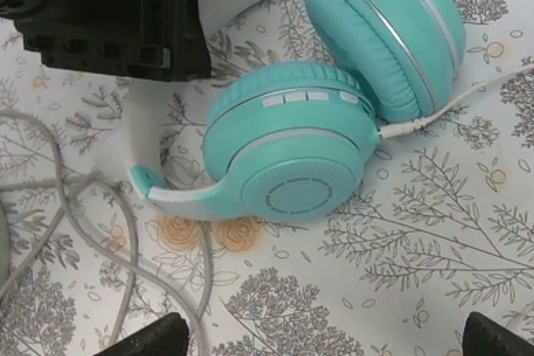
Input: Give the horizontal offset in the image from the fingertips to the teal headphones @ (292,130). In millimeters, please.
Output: left by 15
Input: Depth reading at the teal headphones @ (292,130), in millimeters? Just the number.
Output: 243
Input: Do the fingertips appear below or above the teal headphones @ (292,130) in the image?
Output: below
